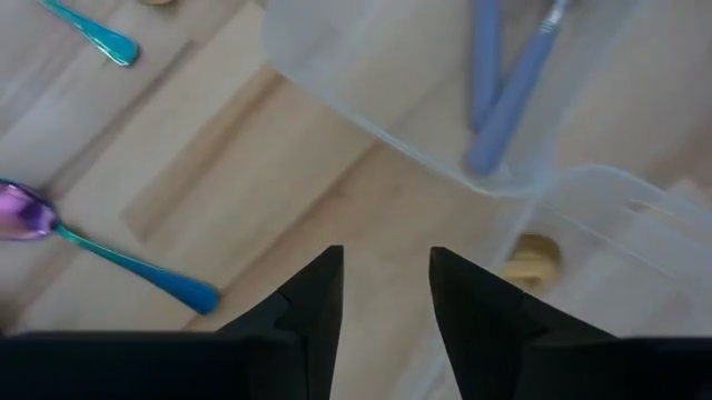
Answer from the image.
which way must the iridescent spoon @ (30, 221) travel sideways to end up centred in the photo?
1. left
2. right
2
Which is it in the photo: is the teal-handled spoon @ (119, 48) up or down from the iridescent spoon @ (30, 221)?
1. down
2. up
2
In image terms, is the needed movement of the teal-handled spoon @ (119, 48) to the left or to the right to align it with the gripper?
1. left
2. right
2
